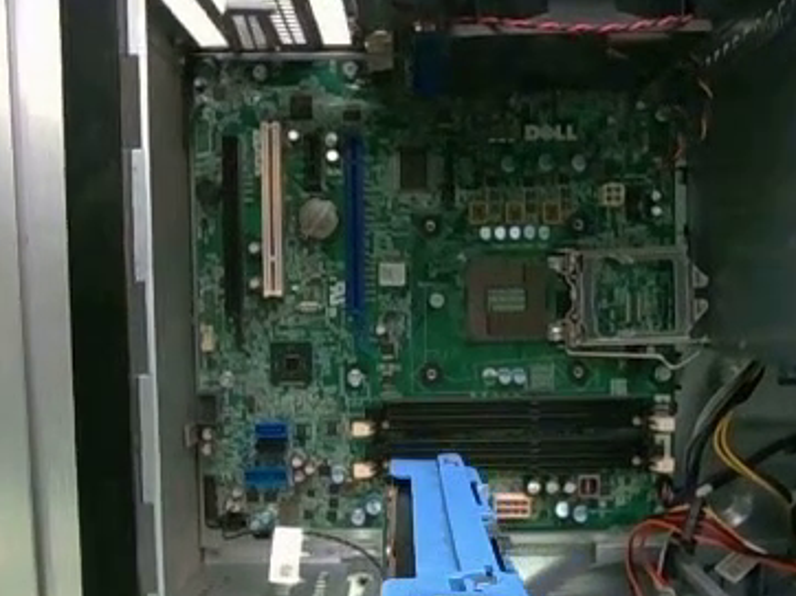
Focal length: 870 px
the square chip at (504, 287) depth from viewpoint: 17 in
